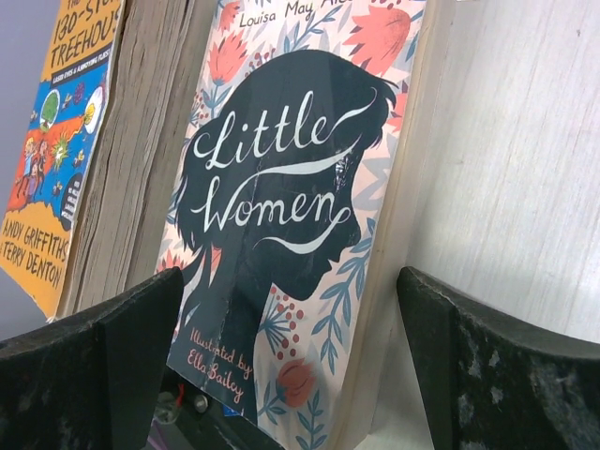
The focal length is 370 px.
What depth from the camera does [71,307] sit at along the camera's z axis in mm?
187

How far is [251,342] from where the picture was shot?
15.4cm

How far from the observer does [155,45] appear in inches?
7.39

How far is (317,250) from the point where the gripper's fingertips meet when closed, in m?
0.02

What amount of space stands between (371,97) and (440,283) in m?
0.07

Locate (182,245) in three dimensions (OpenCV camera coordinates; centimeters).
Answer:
(-6.3, 0.9, 19.1)

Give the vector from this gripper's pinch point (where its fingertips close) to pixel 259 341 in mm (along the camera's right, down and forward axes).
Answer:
(-12, 28, 3)

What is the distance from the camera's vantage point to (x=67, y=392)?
7.7 centimetres

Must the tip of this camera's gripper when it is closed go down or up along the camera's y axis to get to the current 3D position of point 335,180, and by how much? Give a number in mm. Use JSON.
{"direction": "up", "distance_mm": 38}

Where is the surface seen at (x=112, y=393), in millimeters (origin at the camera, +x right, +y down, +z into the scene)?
(-50, 43, 95)

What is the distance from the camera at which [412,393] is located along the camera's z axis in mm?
146

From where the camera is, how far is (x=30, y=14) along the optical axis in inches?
20.80

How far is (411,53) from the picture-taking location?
0.13m

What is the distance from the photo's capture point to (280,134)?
0.533ft

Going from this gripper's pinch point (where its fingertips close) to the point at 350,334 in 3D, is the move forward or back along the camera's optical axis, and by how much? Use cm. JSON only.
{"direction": "back", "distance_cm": 2.2}

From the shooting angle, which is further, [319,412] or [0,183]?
[0,183]

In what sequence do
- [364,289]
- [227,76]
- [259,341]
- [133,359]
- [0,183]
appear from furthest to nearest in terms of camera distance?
[0,183]
[227,76]
[259,341]
[364,289]
[133,359]

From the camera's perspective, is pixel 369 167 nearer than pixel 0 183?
Yes

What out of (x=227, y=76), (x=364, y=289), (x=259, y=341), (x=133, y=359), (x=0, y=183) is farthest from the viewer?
(x=0, y=183)

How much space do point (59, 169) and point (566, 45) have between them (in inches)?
9.89

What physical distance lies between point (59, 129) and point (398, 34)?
0.662ft

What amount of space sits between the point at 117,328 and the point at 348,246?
3.05 inches

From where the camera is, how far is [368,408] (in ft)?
0.49

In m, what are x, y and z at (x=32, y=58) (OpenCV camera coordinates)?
(-0.410, -0.256, 0.550)

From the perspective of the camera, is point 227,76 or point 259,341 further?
point 227,76

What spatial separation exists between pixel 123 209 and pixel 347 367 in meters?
0.14

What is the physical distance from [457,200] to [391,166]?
0.04 m
